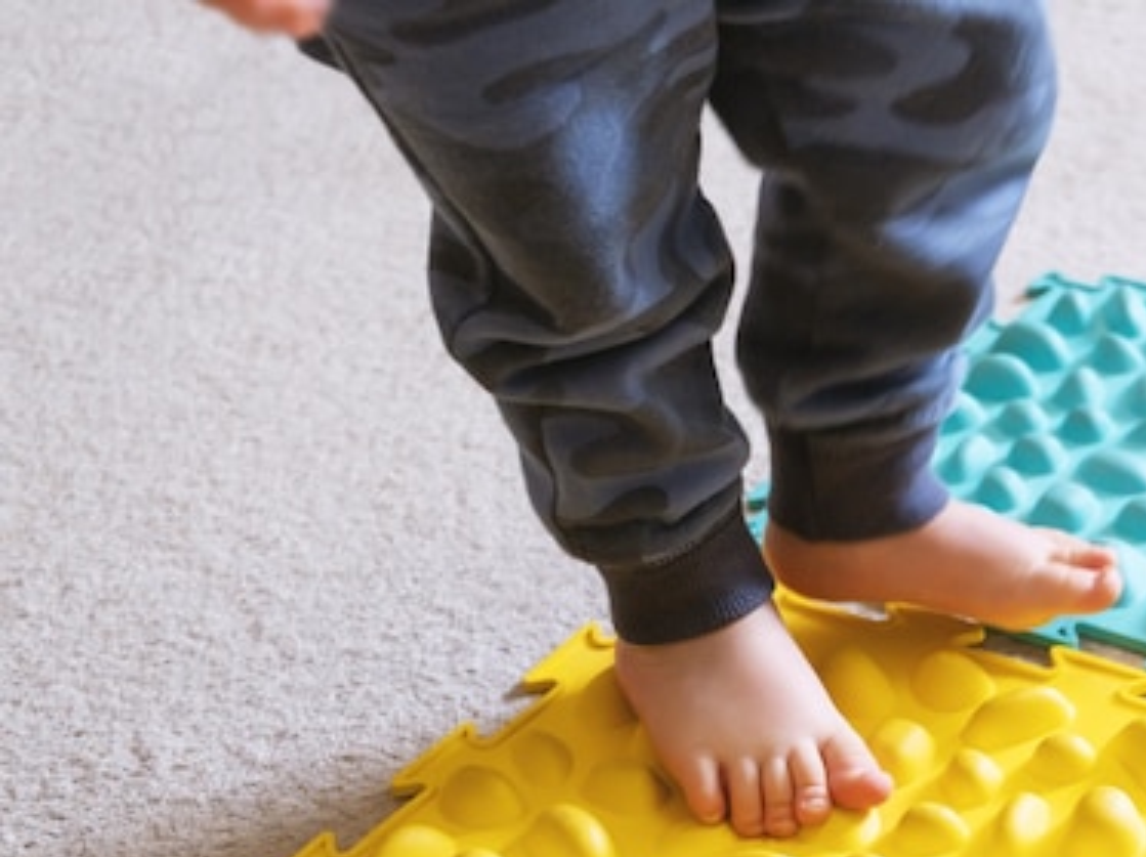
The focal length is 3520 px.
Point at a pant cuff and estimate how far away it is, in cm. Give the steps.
Position in the image: (852, 483)
Endpoints: (769, 486), (938, 480)
Span in the image = √((938 - 769)² + (486 - 480)²) = 169 px
Real span ≈ 5.8 cm
Depth = focal length · real span / span in the image = 3520 · 5.8 / 169 = 120.8 cm
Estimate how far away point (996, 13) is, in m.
1.106
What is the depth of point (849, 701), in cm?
120.1
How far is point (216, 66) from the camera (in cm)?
168.9
